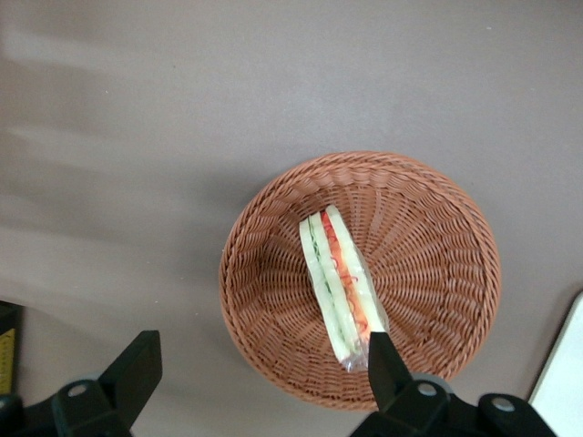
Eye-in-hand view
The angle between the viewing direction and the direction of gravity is 12°.
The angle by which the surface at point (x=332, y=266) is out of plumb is 46°.
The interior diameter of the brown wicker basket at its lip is 10.7 in.
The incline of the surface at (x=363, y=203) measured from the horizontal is 10°.
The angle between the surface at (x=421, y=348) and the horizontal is 57°.
